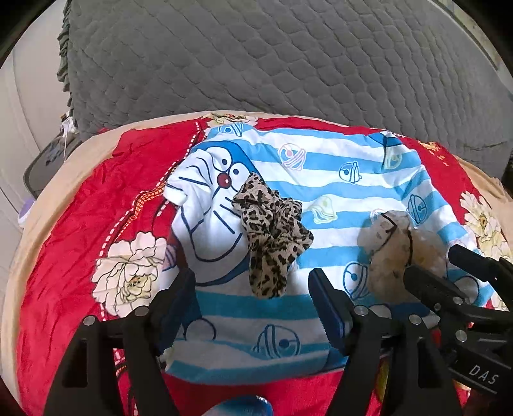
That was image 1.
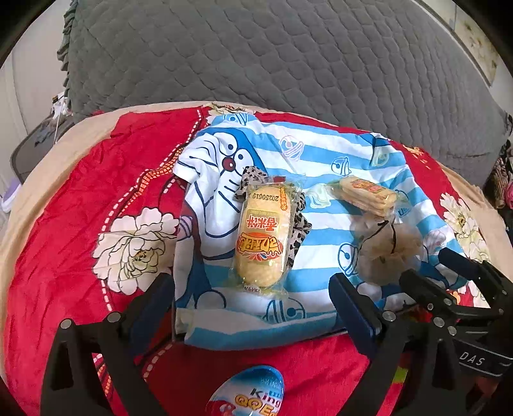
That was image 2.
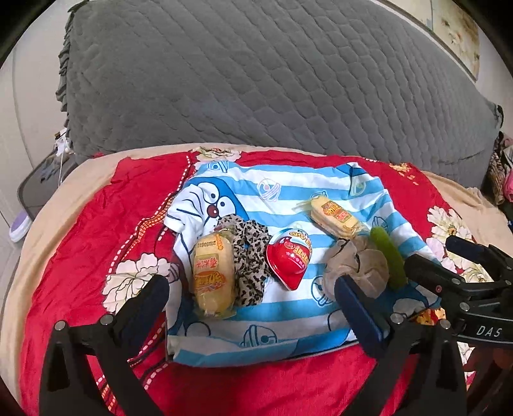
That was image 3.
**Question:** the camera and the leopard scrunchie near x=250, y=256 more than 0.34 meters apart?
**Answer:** No.

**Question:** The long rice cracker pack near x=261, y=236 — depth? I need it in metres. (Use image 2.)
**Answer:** 0.147 meters.

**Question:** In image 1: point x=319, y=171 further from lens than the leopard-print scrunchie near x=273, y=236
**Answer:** Yes.

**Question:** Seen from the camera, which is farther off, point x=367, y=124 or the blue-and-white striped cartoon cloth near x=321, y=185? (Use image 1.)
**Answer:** Point x=367, y=124.

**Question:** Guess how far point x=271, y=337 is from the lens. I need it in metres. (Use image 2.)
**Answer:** 0.107 meters.

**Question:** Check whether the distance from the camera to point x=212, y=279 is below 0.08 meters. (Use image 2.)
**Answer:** No.

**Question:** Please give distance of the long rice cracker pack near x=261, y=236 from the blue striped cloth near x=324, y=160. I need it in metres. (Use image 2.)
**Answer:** 0.178 meters.

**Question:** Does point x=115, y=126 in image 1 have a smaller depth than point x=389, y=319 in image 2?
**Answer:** No.

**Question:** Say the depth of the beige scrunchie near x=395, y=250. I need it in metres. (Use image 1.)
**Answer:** 0.137 meters.

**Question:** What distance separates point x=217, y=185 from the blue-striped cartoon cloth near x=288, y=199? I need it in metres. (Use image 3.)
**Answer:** 0.108 meters.

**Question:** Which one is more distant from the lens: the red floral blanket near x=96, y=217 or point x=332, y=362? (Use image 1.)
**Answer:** The red floral blanket near x=96, y=217.

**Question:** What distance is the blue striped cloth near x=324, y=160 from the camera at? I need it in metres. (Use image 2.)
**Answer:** 0.262 meters.

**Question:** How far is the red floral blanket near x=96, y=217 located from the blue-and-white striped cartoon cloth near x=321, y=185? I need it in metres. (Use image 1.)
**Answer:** 0.288 meters.

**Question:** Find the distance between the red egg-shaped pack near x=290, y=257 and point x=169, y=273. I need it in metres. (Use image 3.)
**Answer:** 0.120 meters.

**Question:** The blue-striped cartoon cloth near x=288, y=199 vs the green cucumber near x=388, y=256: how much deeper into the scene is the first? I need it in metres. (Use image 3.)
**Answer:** 0.102 meters.

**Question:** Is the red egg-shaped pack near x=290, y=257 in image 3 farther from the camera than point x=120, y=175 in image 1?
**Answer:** No.

